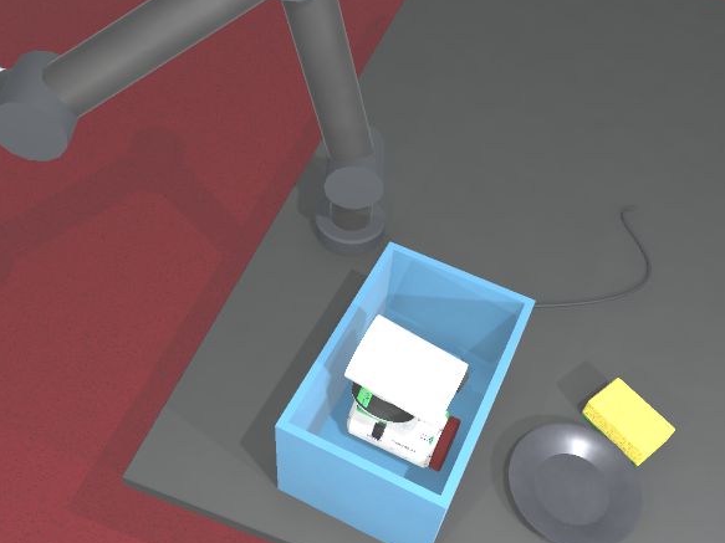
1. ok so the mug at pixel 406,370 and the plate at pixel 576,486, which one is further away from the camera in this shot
The plate
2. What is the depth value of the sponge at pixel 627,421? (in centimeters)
Approximately 100.8 cm
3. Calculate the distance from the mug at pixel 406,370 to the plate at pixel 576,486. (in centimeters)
Approximately 32.6 cm
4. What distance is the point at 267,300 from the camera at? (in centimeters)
Approximately 114.0 cm
